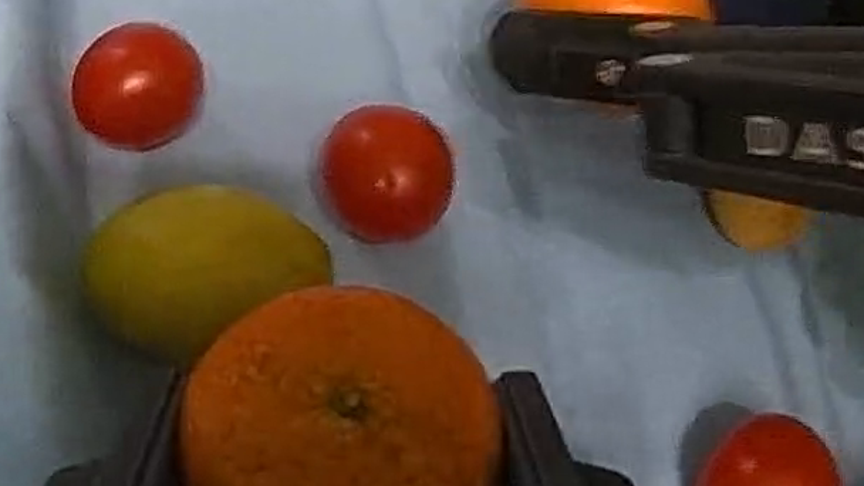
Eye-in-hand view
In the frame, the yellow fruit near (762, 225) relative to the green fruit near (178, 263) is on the right.
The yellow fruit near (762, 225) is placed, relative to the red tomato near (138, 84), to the right in this shot.
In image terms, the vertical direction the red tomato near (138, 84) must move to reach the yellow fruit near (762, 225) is down.
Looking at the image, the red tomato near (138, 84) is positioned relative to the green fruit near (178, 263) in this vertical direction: up.
